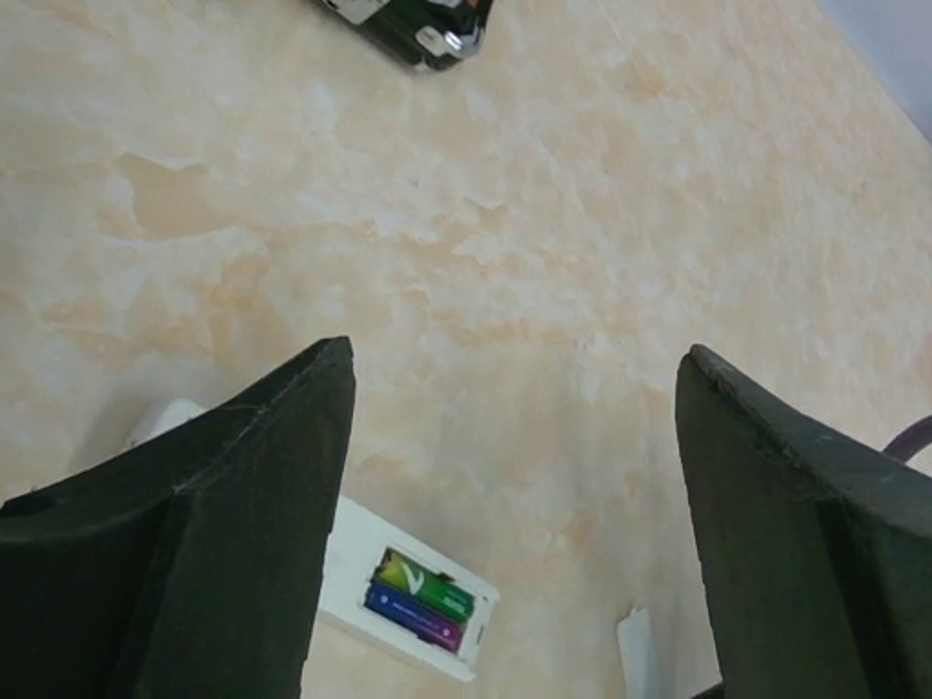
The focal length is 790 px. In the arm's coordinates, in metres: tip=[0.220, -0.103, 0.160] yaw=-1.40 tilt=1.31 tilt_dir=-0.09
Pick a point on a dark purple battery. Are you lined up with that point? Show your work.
Dark purple battery: at (390, 603)
Where the gripper would land if it went straight down: (183, 433)
Error right in the image ~ 0.072 m
Error up in the image ~ -0.053 m
Image right, in the arm's axes = (cos(yaw), sin(yaw)) = (cos(-1.40), sin(-1.40)) = (0.170, -0.985)
Image up, in the arm's axes = (-sin(yaw), cos(yaw)) = (0.985, 0.170)
Move = error right * image right + error up * image up = 0.072 * (0.170, -0.985) + (-0.053) * (0.985, 0.170) = (-0.040, -0.080) m
Goal = tip + move = (0.220, -0.103) + (-0.040, -0.080) = (0.180, -0.183) m
Distance to move = sqrt((-0.040)**2 + (-0.080)**2) = 0.089 m
Lined up (within 0.02 m)? 0.089 >= 0.02, so no
